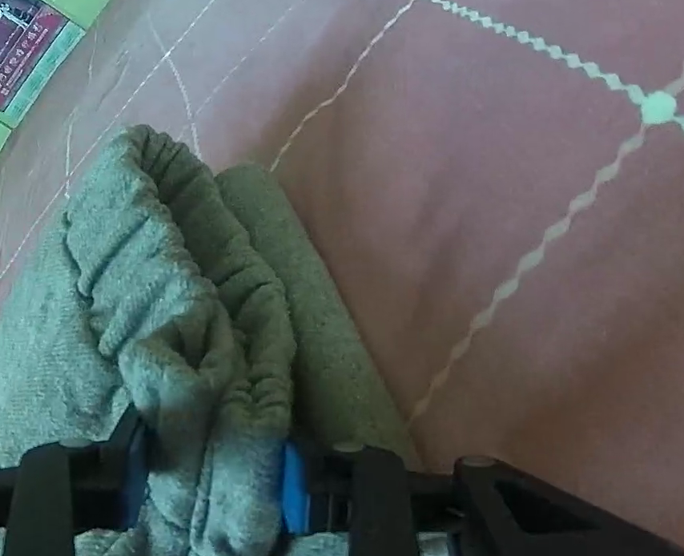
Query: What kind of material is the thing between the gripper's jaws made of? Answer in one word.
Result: Fabric
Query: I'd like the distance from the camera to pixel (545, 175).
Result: 141 mm.
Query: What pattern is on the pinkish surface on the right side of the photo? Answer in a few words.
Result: Pale wavy, beaded-looking lines
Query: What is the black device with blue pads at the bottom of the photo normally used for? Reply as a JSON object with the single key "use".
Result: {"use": "gripping and holding objects"}
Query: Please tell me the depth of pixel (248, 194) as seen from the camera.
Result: 188 mm.
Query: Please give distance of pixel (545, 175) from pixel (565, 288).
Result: 33 mm.
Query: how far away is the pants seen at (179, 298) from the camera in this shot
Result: 141 mm.
